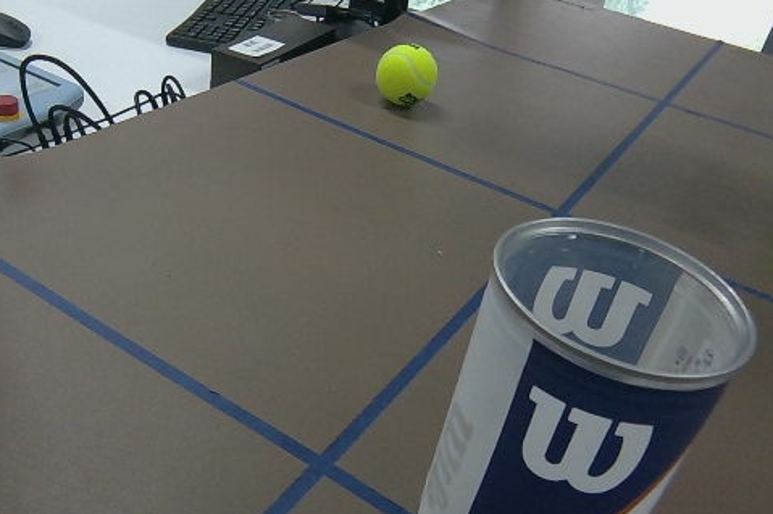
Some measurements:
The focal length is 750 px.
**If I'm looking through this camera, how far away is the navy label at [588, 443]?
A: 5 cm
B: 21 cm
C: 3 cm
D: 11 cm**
B

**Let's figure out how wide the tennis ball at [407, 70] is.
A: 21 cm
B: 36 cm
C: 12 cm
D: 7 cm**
D

